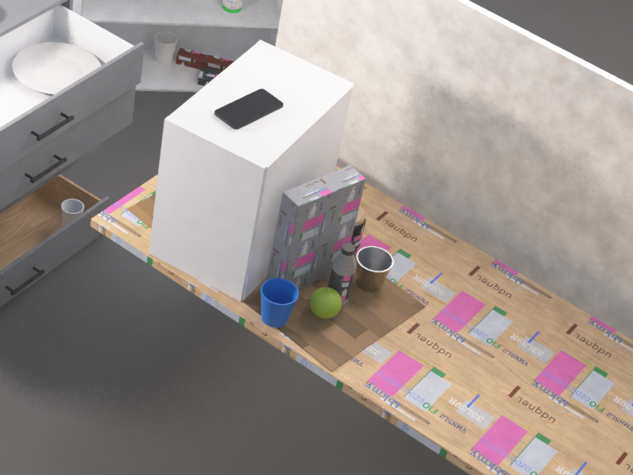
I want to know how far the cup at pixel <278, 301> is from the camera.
3.39 meters
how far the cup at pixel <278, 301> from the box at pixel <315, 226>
0.20 meters
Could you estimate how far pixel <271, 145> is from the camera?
3.20 meters
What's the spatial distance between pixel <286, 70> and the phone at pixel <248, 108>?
0.20 meters
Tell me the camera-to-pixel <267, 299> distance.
3.30 meters
